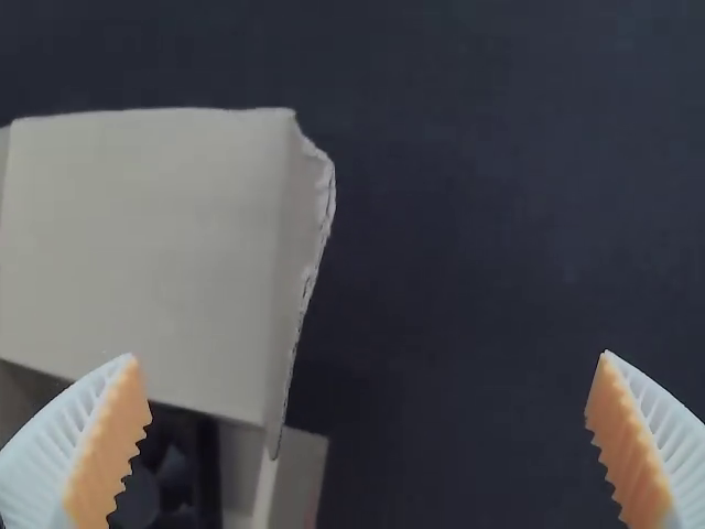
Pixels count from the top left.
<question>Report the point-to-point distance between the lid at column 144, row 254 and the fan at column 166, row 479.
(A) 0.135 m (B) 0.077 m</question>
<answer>(A) 0.135 m</answer>
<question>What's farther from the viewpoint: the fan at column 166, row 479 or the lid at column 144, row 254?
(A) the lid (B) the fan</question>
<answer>(B) the fan</answer>
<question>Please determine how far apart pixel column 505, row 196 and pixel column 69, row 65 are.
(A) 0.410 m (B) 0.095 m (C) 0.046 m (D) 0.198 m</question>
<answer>(A) 0.410 m</answer>
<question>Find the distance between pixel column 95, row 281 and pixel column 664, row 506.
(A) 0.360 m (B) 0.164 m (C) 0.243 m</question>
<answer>(C) 0.243 m</answer>
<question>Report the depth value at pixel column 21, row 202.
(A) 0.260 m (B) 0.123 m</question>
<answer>(A) 0.260 m</answer>
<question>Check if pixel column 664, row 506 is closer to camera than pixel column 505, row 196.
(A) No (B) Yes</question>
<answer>(B) Yes</answer>
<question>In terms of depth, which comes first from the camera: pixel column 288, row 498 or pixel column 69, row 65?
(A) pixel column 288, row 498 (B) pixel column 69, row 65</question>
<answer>(A) pixel column 288, row 498</answer>
